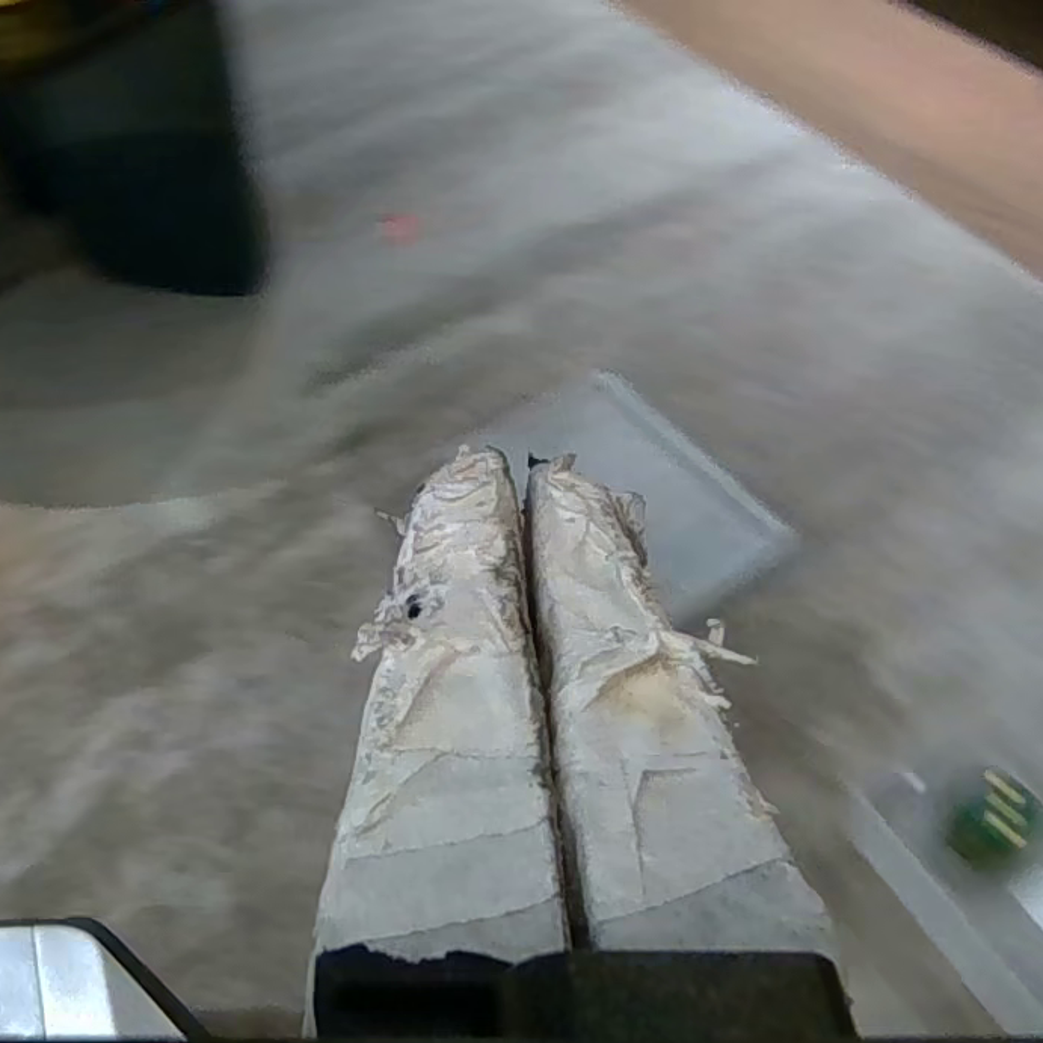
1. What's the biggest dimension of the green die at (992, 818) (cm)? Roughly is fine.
7 cm.
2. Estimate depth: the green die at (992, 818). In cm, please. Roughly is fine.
64 cm.
